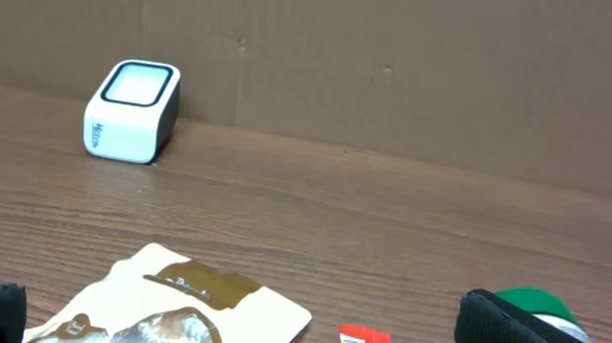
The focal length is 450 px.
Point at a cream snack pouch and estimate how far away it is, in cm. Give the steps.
Pixel: (170, 329)
Endpoints: (50, 320), (308, 320)
Size in the image = 308 - 50 = 258 px
Real size ~ 17.7 cm
Distance = focal length * real size / size in the image = 450 * 17.7 / 258 = 30.9 cm
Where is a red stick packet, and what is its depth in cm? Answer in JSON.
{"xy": [363, 342], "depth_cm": 27.8}
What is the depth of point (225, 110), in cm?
64.9
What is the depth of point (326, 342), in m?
0.315
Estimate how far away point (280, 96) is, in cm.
61.9
